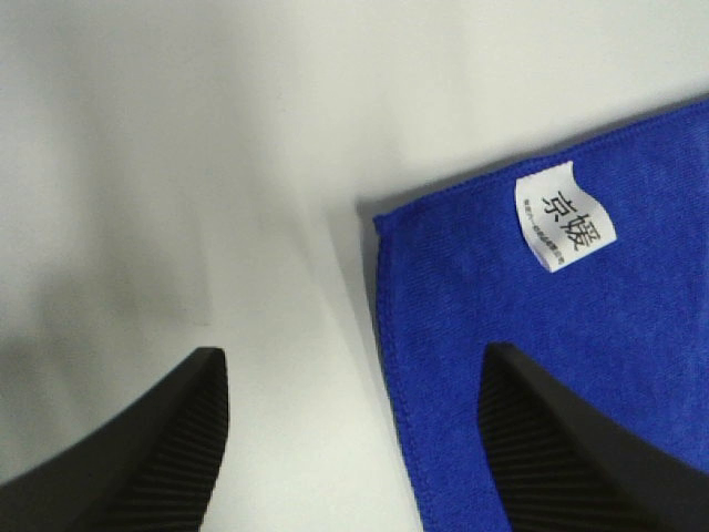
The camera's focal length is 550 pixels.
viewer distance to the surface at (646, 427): 21.3 centimetres
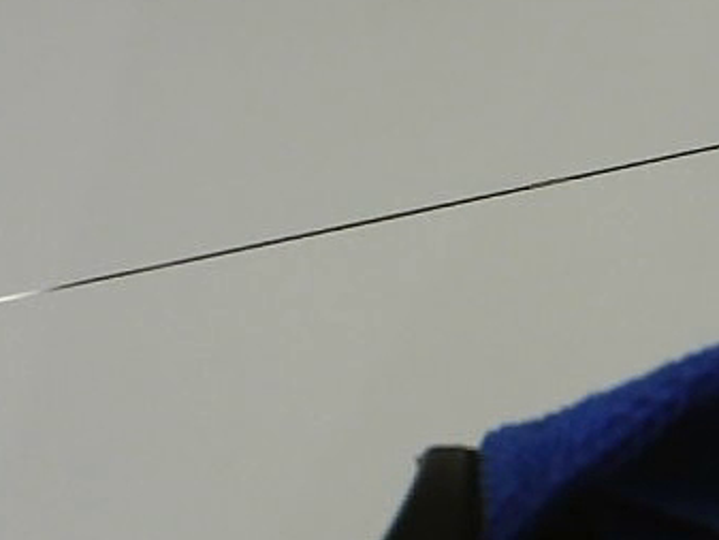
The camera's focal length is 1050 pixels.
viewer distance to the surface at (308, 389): 106.5 centimetres
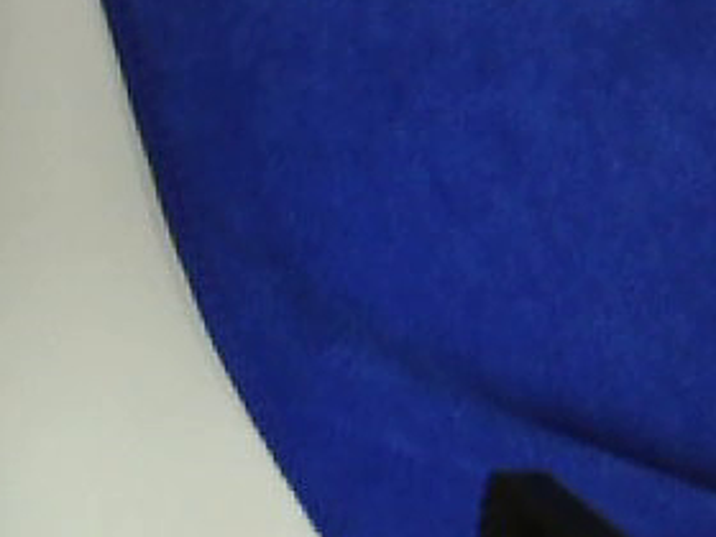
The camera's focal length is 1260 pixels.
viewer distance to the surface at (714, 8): 34.3 centimetres
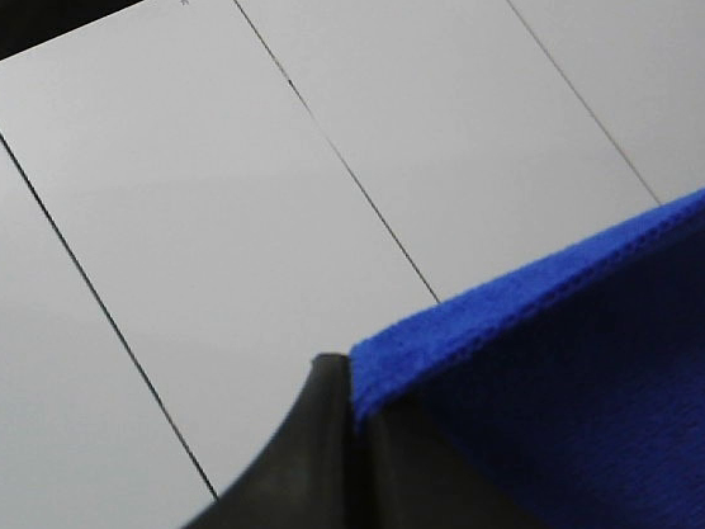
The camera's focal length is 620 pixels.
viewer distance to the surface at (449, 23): 103.0 centimetres
